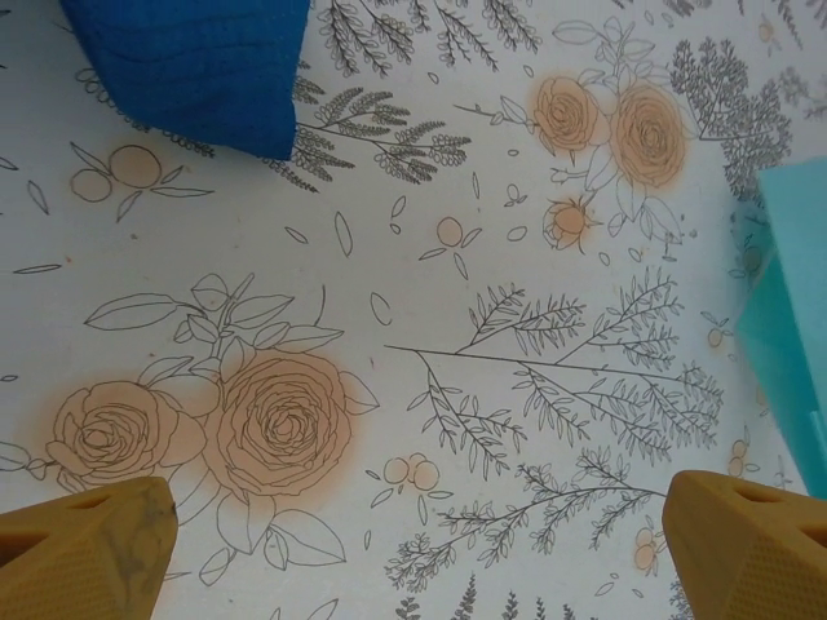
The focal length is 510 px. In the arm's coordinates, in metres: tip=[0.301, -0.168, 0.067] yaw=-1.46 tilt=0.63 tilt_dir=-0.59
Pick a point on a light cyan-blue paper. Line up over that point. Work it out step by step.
Light cyan-blue paper: at (782, 323)
Where the gripper would land: (332, 436)
Offset right in the picture ≈ 0.187 m
Offset up in the picture ≈ 0.028 m
Picture right, in the arm's axes = (cos(yaw), sin(yaw)) = (cos(-1.46), sin(-1.46)) = (0.111, -0.994)
Picture up, in the arm's axes = (-sin(yaw), cos(yaw)) = (0.994, 0.111)
Move = offset right · picture right + offset up · picture up = 0.187 · (0.111, -0.994) + 0.028 · (0.994, 0.111) = (0.049, -0.183) m
New position = tip + move = (0.301, -0.168) + (0.049, -0.183) = (0.350, -0.351) m
Length of the move = √(0.049² + (-0.183)²) = 0.189 m
Already lined up (within 0.02 m)? 0.189 ≥ 0.02, so no
